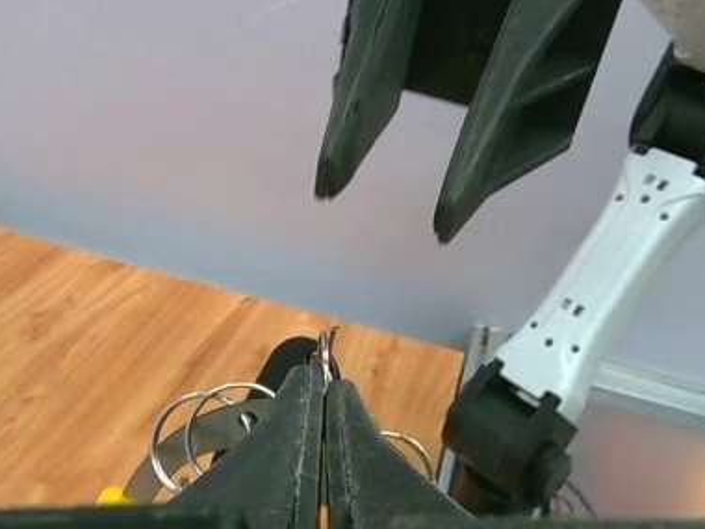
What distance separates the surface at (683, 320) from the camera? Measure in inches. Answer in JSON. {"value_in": 31.1}
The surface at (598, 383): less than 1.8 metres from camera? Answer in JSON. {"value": true}
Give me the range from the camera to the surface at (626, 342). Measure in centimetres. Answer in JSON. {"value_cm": 81.7}
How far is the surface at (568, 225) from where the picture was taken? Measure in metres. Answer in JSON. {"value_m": 0.788}
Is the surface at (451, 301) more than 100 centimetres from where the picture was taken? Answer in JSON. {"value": false}
